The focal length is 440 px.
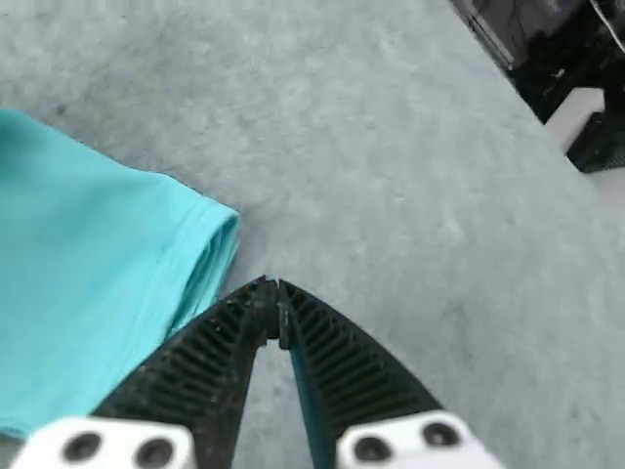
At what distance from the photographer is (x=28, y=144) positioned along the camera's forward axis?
225 millimetres

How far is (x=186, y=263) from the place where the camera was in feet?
0.766

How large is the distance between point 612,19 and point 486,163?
1101 millimetres

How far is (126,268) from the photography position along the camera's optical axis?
239 mm

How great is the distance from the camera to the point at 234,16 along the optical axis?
26.8cm

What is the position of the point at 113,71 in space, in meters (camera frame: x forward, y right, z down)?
(0.248, -0.107, -0.087)

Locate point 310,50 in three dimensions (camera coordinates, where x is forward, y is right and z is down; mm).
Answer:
(279, 2, -112)

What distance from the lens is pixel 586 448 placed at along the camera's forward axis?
1.080 ft

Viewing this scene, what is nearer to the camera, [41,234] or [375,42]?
[41,234]

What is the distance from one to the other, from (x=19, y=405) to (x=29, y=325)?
4.0 cm

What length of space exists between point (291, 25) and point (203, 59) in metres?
0.060

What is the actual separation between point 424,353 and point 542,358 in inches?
3.76

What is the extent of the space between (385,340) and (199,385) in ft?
0.701

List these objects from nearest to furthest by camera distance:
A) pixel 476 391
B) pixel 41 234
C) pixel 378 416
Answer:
pixel 378 416 → pixel 41 234 → pixel 476 391

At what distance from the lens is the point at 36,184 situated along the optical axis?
0.227 m

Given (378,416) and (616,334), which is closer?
(378,416)

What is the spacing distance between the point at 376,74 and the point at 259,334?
0.224 meters

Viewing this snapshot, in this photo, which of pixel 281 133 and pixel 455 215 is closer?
pixel 281 133

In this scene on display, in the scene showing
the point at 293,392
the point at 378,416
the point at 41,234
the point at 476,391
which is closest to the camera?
the point at 378,416

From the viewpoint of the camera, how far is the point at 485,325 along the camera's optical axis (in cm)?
30.7

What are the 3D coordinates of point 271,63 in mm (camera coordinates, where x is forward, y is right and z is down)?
(272, -21, -102)

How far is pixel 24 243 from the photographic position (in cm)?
22.7

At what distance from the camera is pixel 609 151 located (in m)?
0.989
